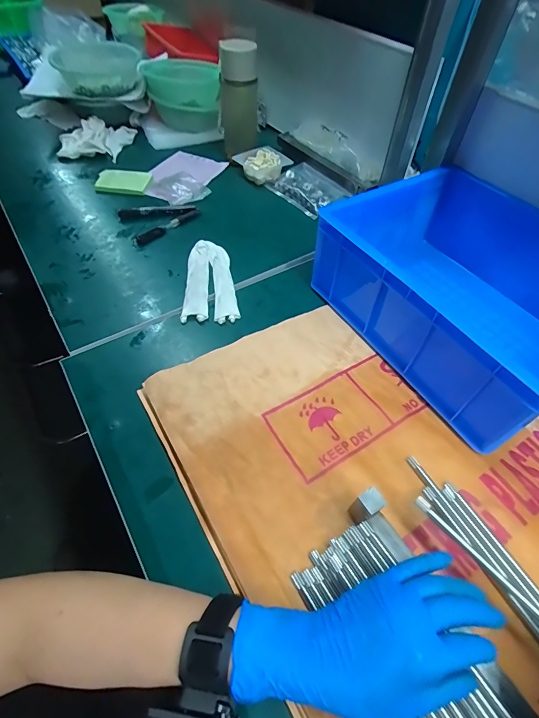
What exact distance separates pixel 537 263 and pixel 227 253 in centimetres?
47.3

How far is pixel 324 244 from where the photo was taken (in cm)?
48.7

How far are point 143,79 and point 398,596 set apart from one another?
3.488 feet

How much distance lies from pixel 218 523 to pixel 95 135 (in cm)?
86.8

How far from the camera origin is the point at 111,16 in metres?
1.06

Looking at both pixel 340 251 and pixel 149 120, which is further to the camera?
pixel 149 120

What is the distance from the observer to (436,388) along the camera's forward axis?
0.42 metres

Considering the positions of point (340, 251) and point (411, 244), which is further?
point (411, 244)

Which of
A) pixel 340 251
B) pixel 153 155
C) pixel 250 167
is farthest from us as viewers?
pixel 153 155

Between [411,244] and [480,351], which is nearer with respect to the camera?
[480,351]

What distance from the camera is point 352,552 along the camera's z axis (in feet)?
1.06

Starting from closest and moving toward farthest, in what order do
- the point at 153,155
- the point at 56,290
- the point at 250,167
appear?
the point at 56,290, the point at 250,167, the point at 153,155

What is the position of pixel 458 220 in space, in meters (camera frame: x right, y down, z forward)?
(0.305, -0.224, 0.586)

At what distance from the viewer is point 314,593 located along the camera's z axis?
0.32 meters

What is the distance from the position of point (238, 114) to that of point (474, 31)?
0.43 m

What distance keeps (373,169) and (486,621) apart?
67.9 cm

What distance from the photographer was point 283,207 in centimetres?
70.0

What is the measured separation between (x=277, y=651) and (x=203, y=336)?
353 millimetres

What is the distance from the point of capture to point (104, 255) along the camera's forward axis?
23.47 inches

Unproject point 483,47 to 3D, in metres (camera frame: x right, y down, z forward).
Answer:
(0.260, -0.379, 0.441)

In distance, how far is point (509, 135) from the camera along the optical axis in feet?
1.67

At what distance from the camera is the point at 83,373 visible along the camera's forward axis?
450mm

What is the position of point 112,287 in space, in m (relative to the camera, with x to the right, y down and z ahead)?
(-0.233, -0.106, 0.539)
